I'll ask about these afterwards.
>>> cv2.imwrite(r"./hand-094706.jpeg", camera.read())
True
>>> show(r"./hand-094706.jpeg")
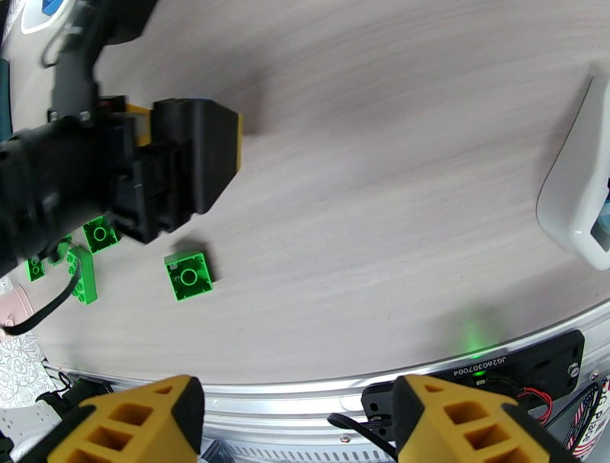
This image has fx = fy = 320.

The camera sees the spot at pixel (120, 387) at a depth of 39 centimetres.
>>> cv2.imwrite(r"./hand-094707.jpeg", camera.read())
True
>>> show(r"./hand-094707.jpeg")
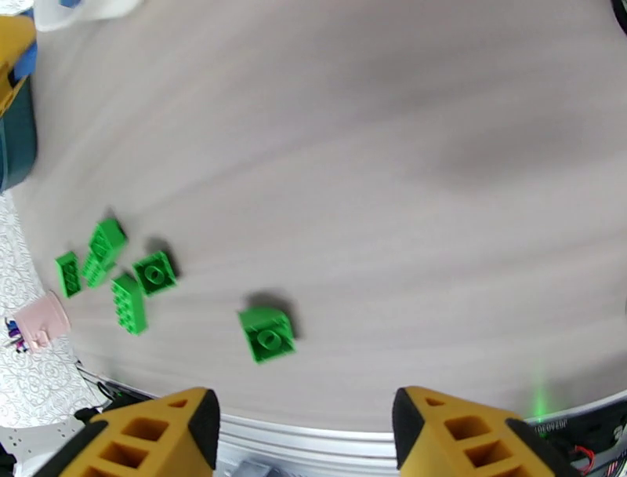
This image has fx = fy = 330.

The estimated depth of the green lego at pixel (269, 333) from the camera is 23 centimetres.
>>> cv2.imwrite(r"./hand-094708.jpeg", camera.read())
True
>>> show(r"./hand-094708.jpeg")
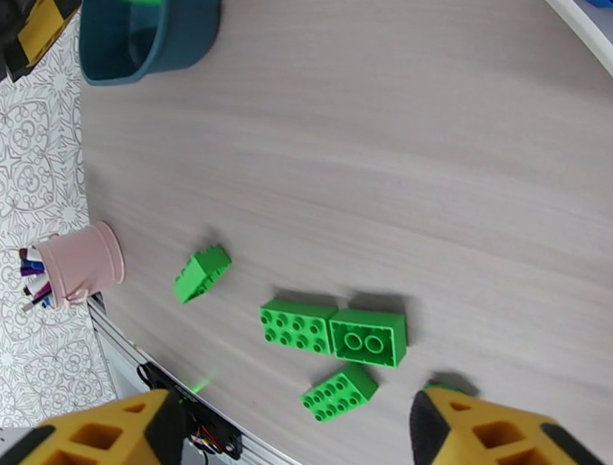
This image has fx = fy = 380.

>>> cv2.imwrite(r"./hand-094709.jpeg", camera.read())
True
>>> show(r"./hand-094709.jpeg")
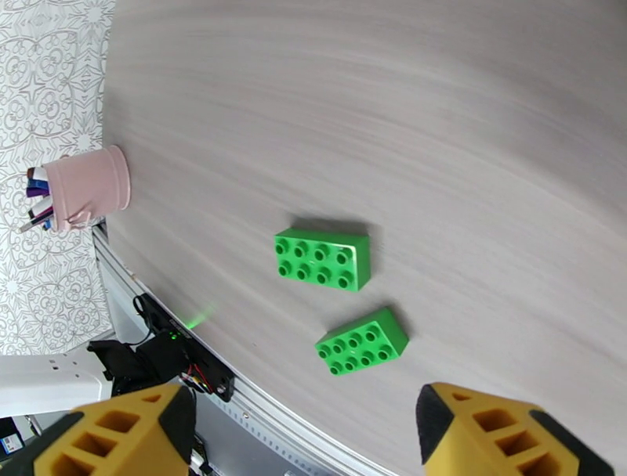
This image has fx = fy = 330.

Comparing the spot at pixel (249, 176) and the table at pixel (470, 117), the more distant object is the spot at pixel (249, 176).
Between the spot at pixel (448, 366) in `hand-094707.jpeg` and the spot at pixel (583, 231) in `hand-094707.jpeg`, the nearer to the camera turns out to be the spot at pixel (583, 231) in `hand-094707.jpeg`.
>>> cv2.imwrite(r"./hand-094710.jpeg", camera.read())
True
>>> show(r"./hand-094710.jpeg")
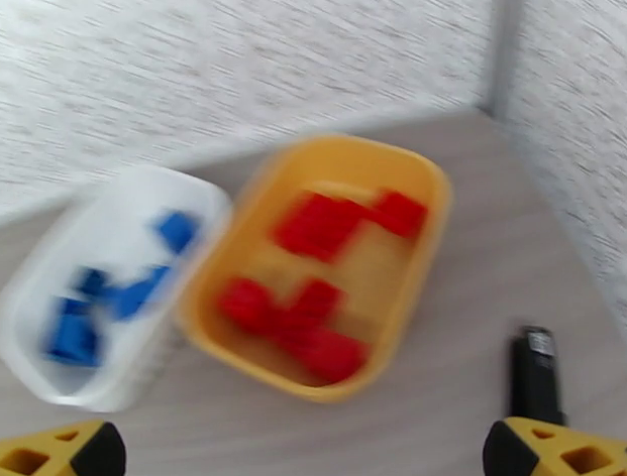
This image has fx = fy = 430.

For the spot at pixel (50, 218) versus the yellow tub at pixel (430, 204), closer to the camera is the yellow tub at pixel (430, 204).
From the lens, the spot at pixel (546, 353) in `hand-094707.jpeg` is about 16 centimetres away.
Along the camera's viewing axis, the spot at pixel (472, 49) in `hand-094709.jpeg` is 13 centimetres out.
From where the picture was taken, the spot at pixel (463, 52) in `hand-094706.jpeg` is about 15 centimetres away.
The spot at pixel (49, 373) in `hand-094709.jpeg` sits 24 centimetres from the camera.
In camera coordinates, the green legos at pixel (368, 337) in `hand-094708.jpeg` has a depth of 24 centimetres.
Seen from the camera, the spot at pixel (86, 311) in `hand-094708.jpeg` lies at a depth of 64 centimetres.
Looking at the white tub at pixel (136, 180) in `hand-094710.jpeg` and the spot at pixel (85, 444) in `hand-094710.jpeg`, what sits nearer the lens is the spot at pixel (85, 444) in `hand-094710.jpeg`.
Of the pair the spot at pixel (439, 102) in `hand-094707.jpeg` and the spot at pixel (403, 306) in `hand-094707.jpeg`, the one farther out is the spot at pixel (403, 306) in `hand-094707.jpeg`.
